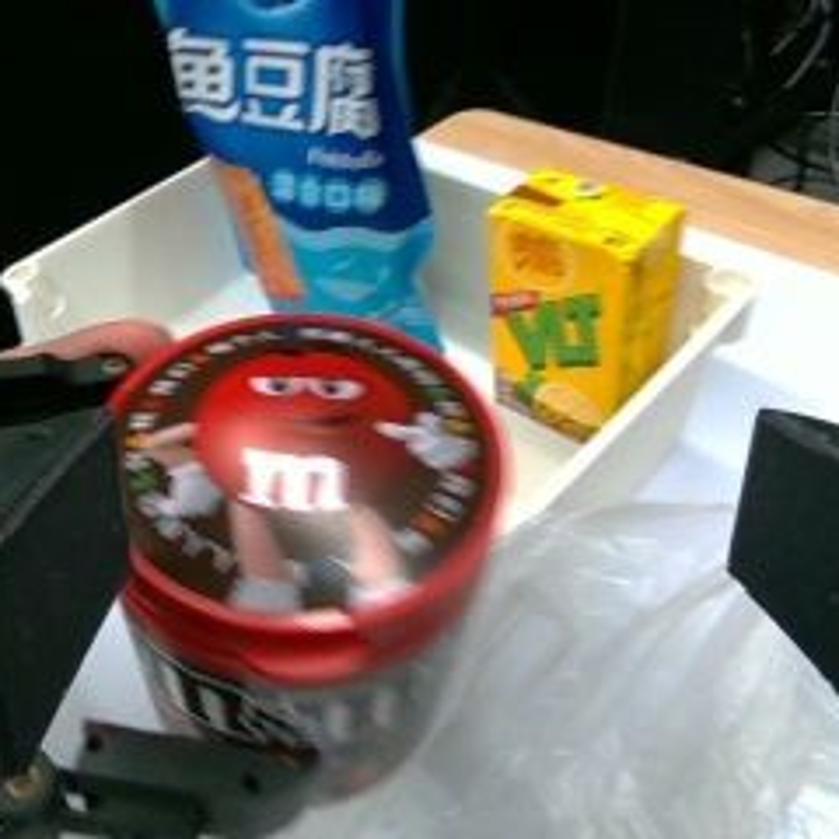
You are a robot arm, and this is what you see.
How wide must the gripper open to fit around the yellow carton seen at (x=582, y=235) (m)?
about 0.07 m
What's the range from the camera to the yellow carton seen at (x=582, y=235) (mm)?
about 274 mm
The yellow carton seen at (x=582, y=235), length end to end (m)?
about 0.11 m
